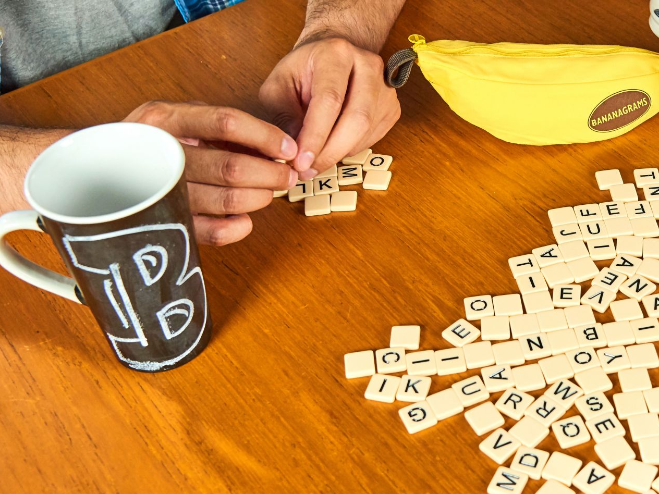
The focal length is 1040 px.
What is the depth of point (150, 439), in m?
0.613
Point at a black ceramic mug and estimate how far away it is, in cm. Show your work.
Position in the image: (117, 239)
Endpoints: (69, 135), (177, 365)
Size in pixels = √((177 − 69)² + (365 − 135)²) = 254 px
True size ≈ 14.4 cm
Depth = focal length × true size / size in pixels = 1040 × 14.4 / 254 = 59.0 cm
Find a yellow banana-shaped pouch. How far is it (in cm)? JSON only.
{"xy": [545, 86], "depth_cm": 75.4}
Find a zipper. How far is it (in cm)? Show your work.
Position in the image: (523, 49)
Endpoints: (409, 41), (645, 51)
Size in pixels = √((645 − 409)² + (51 − 41)²) = 236 px
True size ≈ 17.5 cm
Depth = focal length × true size / size in pixels = 1040 × 17.5 / 236 = 77.1 cm
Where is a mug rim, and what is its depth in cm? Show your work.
Position in the image: (100, 130)
Endpoints: (24, 192), (184, 154)
Size in pixels = √((184 − 24)² + (192 − 154)²) = 164 px
True size ≈ 9.2 cm
Depth = focal length × true size / size in pixels = 1040 × 9.2 / 164 = 58.3 cm
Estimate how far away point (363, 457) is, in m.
0.610
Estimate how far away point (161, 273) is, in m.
0.587
